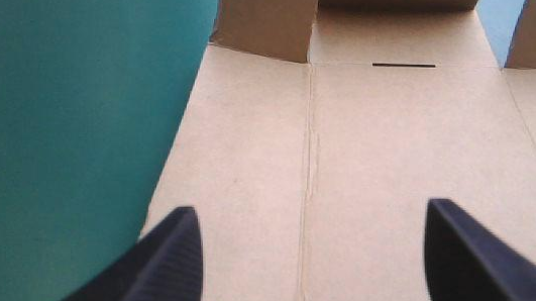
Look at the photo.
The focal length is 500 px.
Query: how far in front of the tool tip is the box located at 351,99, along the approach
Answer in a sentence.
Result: Along the gripper's pointing direction, the box located at 351,99 lies ahead of the fingertips by 0.316 metres.
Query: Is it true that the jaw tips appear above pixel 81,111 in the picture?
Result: No.
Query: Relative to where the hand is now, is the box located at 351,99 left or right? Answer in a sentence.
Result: The box located at 351,99 is positioned to the gripper's right.
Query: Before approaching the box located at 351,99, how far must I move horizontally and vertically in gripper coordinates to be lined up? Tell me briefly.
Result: Go 0.039 metres to the right and 0.079 metres down.
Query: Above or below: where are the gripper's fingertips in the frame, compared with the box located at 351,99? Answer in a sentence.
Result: In the frame, the gripper's fingertips are below the box located at 351,99.
